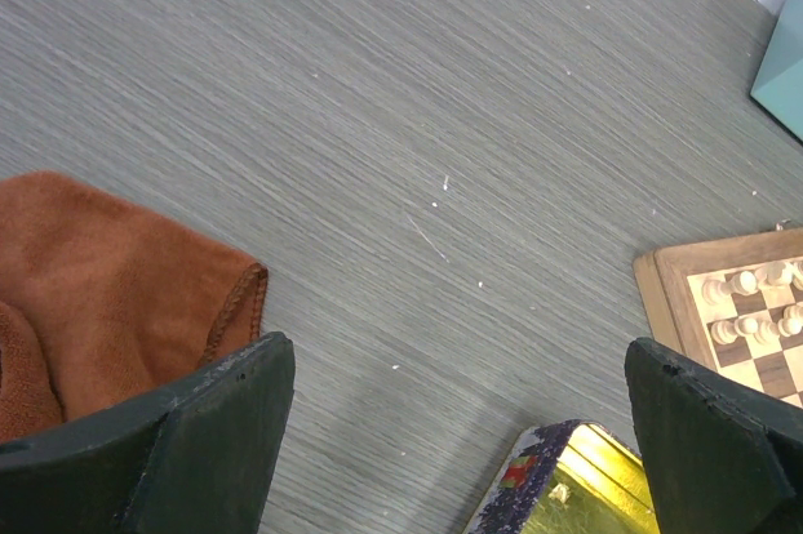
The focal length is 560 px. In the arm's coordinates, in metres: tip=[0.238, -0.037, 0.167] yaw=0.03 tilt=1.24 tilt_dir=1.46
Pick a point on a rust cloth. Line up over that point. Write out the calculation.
Rust cloth: pixel (85, 301)
Going straight down, the gripper lands at: (343, 412)
Offset right in the picture: about -0.112 m
Offset up in the picture: about 0.033 m
Picture right, in the arm's axes = (cos(yaw), sin(yaw)) = (cos(0.03), sin(0.03)) = (1.000, 0.030)
Picture up, in the arm's axes = (-sin(yaw), cos(yaw)) = (-0.030, 1.000)
Move = offset right * picture right + offset up * picture up = -0.112 * (1.000, 0.030) + 0.033 * (-0.030, 1.000) = (-0.113, 0.030) m
New position = tip + move = (0.238, -0.037) + (-0.113, 0.030) = (0.125, -0.007) m
Distance to move = sqrt((-0.113)^2 + 0.030^2) = 0.117 m
Lined up to begin with (within 0.02 m)? 0.117 >= 0.02, so no
